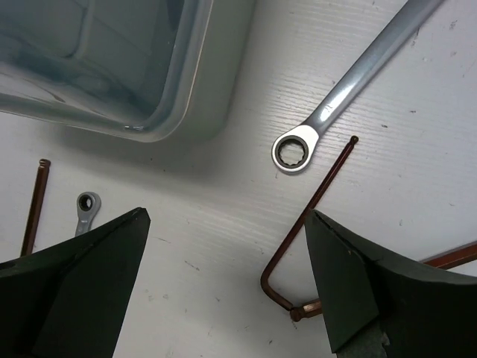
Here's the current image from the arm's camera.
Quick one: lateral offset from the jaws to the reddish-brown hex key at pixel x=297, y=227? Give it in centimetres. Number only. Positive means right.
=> 5.3
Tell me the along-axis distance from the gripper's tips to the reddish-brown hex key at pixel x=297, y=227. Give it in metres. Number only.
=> 0.041
